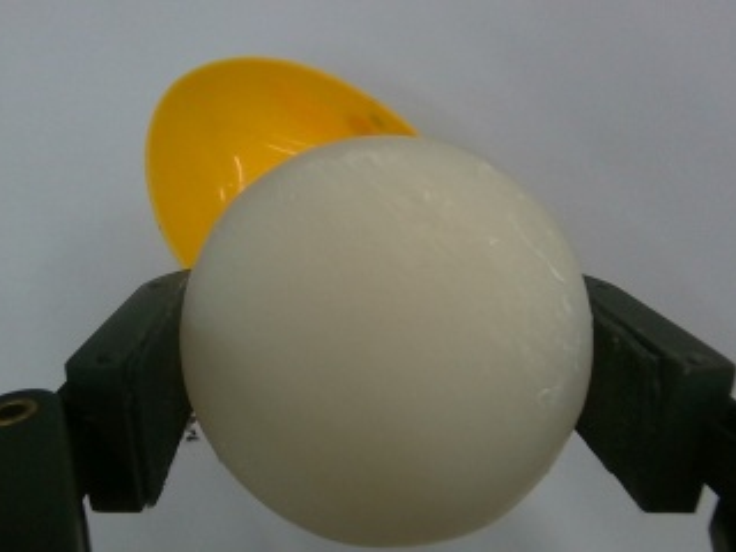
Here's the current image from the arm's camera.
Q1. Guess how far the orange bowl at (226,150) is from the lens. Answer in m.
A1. About 0.168 metres.

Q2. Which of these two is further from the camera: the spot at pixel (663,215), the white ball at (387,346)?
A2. That's the spot at pixel (663,215).

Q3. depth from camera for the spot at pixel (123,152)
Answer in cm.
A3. Roughly 21.3 centimetres.

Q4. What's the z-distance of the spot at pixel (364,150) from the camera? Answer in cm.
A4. Somewhere near 7.9 centimetres.

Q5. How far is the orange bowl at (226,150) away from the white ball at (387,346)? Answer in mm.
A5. Estimated: 118 millimetres.

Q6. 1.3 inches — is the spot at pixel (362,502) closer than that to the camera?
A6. No

